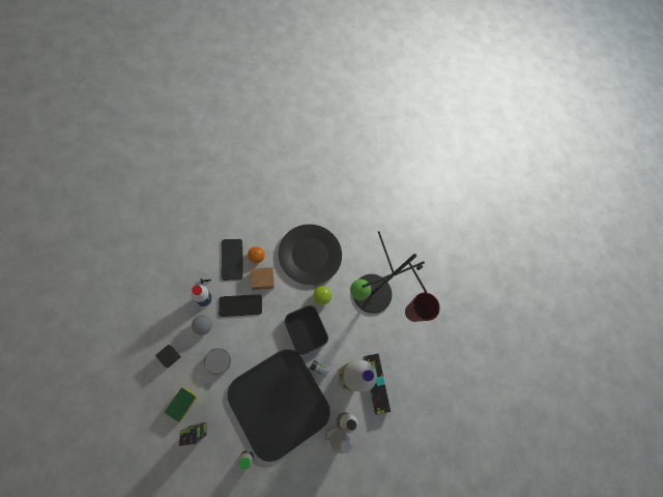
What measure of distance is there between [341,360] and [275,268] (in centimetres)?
41.4

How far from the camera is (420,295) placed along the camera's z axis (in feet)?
3.43

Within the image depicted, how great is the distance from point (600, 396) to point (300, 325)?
116.9 cm

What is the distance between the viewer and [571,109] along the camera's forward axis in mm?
1919

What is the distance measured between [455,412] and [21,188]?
176.5 cm

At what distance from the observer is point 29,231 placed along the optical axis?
134.8 cm

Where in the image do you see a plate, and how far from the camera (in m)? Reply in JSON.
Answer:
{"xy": [310, 254], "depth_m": 1.465}

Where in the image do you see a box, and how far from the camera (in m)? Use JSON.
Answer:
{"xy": [379, 387], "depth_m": 1.305}

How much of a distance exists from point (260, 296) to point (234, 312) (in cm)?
10.5

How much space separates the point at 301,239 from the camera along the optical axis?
1.48m

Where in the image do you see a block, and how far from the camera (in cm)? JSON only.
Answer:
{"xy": [168, 356], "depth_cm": 123.3}

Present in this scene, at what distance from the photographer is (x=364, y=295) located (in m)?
1.19

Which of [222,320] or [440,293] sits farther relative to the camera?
[440,293]

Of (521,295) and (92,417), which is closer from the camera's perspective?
(92,417)

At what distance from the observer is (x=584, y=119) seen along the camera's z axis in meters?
1.91

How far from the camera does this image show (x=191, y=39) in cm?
172.4

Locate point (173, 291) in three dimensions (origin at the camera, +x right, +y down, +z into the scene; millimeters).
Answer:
(-560, 152, 1351)

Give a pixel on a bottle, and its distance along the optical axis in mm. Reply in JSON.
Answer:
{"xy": [338, 440], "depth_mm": 1110}

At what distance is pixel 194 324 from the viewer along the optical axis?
126.6 cm

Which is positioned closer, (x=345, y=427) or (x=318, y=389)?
(x=345, y=427)

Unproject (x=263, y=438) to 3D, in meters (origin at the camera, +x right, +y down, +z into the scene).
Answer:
(-0.220, 0.617, 1.237)
